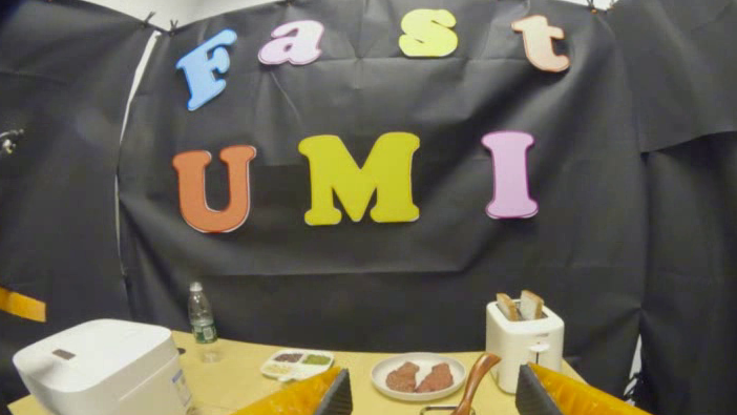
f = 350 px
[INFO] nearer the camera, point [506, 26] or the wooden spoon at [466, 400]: The wooden spoon at [466, 400]
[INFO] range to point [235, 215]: 103.2 cm
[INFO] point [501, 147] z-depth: 97.7 cm
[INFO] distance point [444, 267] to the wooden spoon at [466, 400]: 61.3 cm
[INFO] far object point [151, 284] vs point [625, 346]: Point [151, 284]
